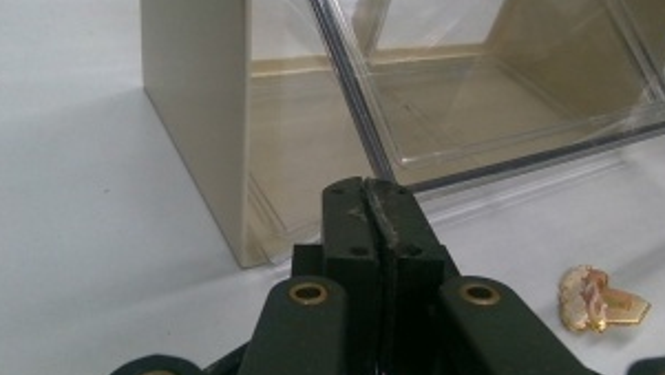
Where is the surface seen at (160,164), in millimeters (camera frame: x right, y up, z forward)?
(-76, 10, 208)

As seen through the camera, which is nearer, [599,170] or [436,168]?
[436,168]

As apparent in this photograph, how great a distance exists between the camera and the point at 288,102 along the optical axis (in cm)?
26.2

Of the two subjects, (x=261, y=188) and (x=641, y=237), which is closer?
(x=261, y=188)

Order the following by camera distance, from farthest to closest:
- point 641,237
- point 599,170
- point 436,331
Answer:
point 599,170 > point 641,237 > point 436,331

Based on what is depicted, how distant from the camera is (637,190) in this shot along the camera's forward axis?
28.5cm

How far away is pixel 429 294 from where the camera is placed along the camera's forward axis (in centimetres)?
8.0

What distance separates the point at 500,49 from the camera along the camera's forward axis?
364 millimetres

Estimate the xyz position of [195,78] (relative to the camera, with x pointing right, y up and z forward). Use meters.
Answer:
(-0.052, 0.041, 0.181)

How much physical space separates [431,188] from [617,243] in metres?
0.185

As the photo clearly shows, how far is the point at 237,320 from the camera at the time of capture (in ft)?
0.529

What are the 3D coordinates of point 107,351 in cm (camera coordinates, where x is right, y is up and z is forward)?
(-7.0, -5.1, 14.2)

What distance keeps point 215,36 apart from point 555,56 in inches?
10.02

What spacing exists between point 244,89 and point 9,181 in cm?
10.8

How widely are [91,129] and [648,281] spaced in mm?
268

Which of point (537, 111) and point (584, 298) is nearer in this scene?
point (584, 298)

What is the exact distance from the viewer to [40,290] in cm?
15.2

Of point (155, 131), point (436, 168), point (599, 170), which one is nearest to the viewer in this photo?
point (436, 168)

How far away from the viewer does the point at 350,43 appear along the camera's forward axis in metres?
0.116

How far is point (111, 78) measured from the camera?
24.6 cm

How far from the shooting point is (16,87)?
22.4 cm

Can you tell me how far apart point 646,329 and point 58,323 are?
8.97 inches

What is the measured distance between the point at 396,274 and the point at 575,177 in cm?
23.9
